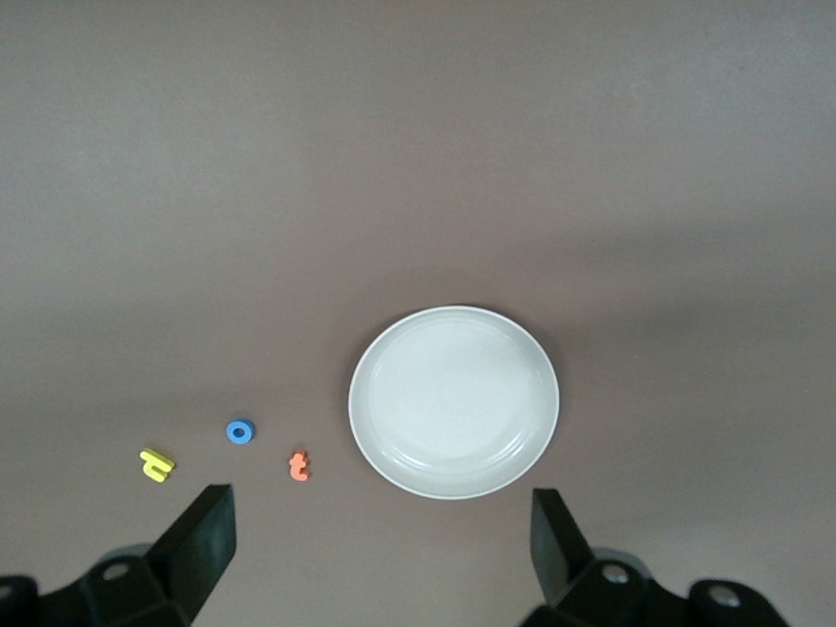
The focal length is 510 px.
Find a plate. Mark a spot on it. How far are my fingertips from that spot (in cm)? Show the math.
Where the fingertips would meet: pixel (387, 499), depth ≈ 16.4 cm
Plate: pixel (453, 397), depth ≈ 49.5 cm
Ahead = object depth - fingertip depth = 49.5 - 16.4 = 33.1 cm
Right of the fingertips ≈ 4.3 cm
Down from the fingertips ≈ 2.1 cm
Distance = sqrt(ahead^2 + right^2 + down^2) = sqrt(33.1^2 + 4.3^2 + 2.1^2) = 33.4 cm
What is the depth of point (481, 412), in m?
0.499
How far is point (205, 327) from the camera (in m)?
0.478
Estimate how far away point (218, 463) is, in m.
0.516
